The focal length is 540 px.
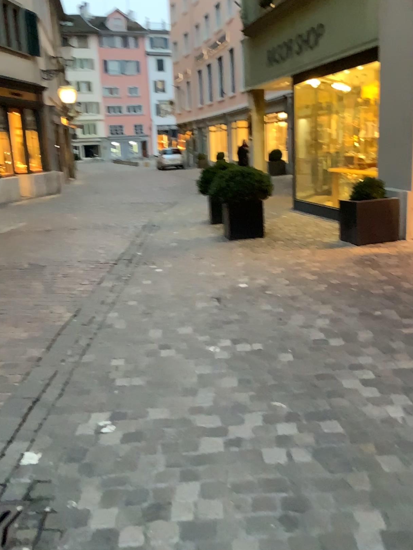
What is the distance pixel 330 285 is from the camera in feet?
15.4

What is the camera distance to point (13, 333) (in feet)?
12.7

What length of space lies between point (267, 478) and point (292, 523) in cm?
27

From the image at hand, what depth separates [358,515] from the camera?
6.09 feet

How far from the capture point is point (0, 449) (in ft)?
7.93

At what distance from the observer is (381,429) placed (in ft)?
7.82

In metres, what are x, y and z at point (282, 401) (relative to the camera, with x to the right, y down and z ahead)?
(0.37, 0.62, 2.68)

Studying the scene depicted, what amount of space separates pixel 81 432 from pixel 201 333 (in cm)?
137

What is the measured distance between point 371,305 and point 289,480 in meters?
2.27

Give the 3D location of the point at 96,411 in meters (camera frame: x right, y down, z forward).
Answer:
(-0.54, 0.68, 2.70)

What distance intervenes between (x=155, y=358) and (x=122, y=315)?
0.98m

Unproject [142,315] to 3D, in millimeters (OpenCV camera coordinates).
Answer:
(-497, 316, 4200)

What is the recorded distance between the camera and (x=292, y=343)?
344 centimetres

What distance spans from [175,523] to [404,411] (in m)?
1.23

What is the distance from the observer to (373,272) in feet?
16.2

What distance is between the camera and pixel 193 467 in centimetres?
219

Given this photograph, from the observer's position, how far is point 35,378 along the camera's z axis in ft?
10.3
